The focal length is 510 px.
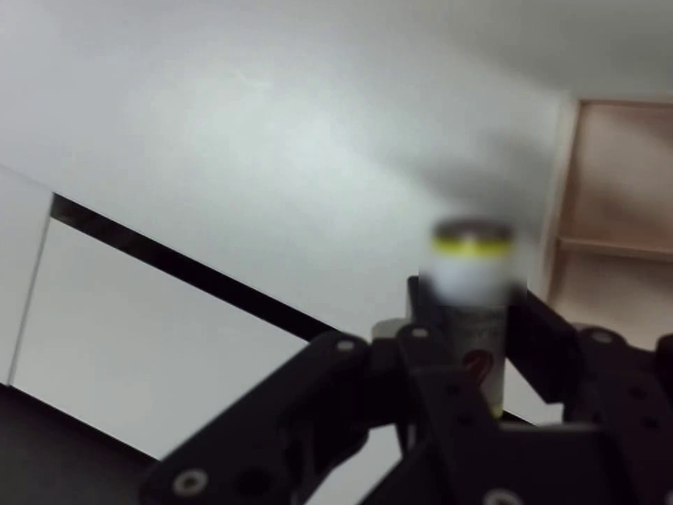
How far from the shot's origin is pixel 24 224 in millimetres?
412

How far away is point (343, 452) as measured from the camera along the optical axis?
0.394 ft

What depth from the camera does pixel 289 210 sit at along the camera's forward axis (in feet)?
1.175

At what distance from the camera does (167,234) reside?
15.15 inches

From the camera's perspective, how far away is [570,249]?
31.6cm

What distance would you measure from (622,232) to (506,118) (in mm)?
101

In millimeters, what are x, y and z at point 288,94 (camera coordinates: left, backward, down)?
(31, -340, -103)

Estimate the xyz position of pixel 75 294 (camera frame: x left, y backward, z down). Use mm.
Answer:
(201, -416, 32)

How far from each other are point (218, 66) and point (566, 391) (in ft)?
1.013

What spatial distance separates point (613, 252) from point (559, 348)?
22.1 cm

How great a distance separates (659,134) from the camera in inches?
11.40

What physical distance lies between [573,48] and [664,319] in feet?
0.585

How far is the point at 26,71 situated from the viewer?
0.382 m

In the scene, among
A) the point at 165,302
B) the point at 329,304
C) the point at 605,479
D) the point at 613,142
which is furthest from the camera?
the point at 165,302

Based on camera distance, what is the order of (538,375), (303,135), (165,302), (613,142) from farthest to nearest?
(165,302), (303,135), (613,142), (538,375)

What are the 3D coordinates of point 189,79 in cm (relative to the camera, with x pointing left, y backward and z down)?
(9.8, -35.4, -11.6)

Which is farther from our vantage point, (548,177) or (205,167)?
(205,167)

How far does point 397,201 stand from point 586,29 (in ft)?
0.493

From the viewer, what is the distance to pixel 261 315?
15.14 inches

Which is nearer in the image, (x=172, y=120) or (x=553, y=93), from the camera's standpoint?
(x=553, y=93)

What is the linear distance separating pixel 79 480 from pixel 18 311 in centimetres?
14.5

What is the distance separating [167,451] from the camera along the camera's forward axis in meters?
0.430

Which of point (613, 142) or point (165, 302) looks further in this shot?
point (165, 302)
